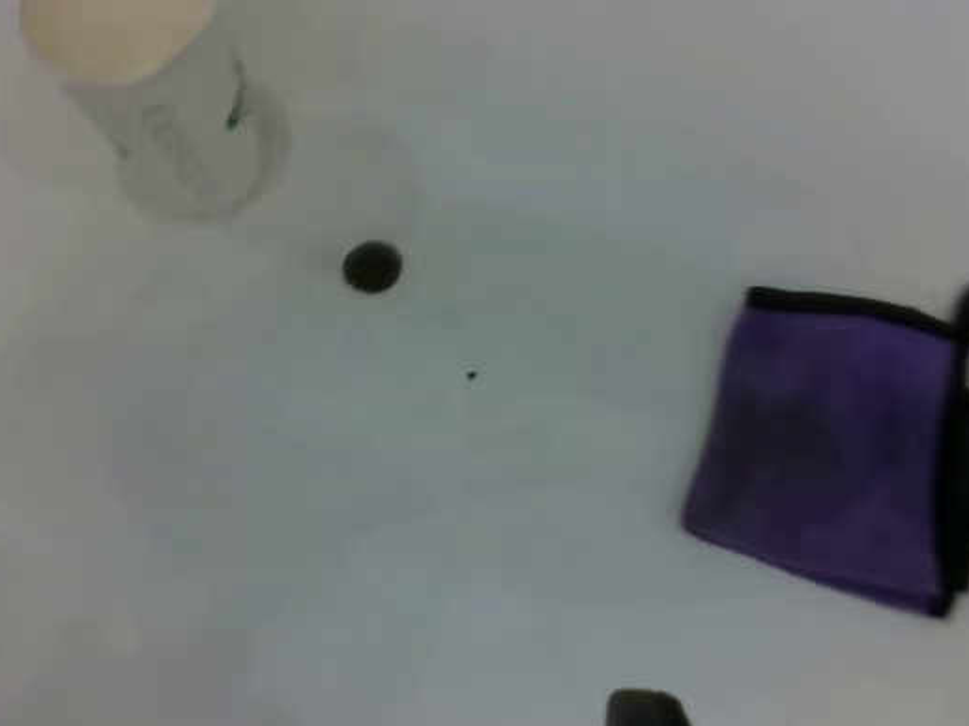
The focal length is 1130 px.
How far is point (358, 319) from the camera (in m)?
0.532
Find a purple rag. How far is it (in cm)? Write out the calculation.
Position in the image: (853, 463)
Edge pixels: (821, 580), (895, 306)
Size in pixels = √((895 - 821)² + (580 - 306)²) = 284 px
Real size ≈ 12.4 cm
Depth = focal length · real size / size in pixels = 1130 · 12.4 / 284 = 49.3 cm
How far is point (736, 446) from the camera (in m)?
0.483
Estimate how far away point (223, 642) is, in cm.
48.1
